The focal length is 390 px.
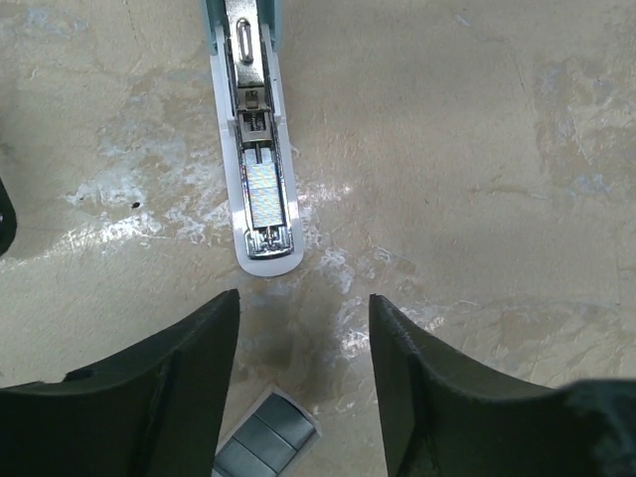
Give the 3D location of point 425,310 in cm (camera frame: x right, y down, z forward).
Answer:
(4.9, 3.3, 18.8)

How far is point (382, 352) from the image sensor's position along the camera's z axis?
0.119m

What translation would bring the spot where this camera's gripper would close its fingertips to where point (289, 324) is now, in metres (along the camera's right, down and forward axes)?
(-0.008, 0.013, 0.028)

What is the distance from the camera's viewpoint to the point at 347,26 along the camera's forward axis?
0.616 feet

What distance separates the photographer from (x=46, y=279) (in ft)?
0.524

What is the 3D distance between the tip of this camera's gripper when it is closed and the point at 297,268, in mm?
33

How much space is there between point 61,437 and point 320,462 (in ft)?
0.493

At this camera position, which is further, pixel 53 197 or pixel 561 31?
pixel 561 31

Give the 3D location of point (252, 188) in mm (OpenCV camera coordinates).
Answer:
(-29, -22, 159)

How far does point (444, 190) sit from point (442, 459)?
0.487 ft

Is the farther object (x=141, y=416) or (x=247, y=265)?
(x=247, y=265)

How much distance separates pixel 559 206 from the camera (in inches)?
8.02

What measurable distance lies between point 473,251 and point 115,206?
0.552 feet

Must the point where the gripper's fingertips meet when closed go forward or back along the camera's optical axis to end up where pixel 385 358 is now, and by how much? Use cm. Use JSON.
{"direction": "back", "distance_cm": 3.3}

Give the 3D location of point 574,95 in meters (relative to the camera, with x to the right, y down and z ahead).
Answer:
(0.136, -0.079, 0.208)

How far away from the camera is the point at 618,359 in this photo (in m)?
0.206

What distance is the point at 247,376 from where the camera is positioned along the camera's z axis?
0.172m

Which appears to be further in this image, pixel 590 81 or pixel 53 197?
pixel 590 81

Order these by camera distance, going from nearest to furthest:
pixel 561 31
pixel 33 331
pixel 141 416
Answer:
pixel 141 416, pixel 33 331, pixel 561 31

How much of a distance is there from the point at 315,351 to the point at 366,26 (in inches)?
6.25

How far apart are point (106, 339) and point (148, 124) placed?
3.71 inches

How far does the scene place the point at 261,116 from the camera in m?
0.152

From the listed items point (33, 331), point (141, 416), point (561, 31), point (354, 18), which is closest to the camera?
point (141, 416)

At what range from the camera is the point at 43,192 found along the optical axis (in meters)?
0.161

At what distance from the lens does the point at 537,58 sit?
205mm

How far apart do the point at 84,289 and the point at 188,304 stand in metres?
0.043

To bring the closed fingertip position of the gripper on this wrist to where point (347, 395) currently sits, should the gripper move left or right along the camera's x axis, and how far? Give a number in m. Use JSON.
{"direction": "right", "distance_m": 0.019}
